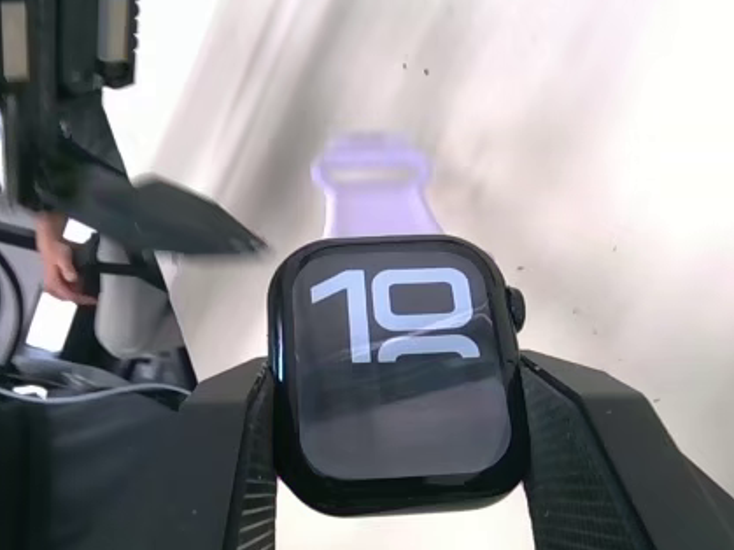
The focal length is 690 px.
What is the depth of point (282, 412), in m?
0.092
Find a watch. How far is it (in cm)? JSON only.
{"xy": [398, 373], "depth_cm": 9.3}
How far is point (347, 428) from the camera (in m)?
0.090
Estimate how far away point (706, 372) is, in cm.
12.3
